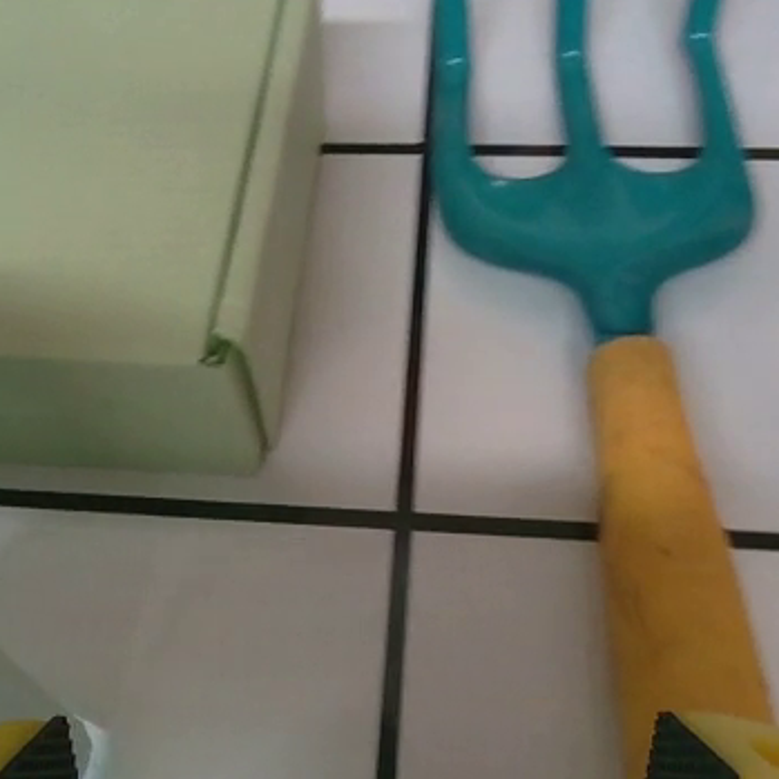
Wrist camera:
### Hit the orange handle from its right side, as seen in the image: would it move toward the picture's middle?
yes

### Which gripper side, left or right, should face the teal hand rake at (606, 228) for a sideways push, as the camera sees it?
right

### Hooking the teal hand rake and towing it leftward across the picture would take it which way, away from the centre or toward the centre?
toward the centre

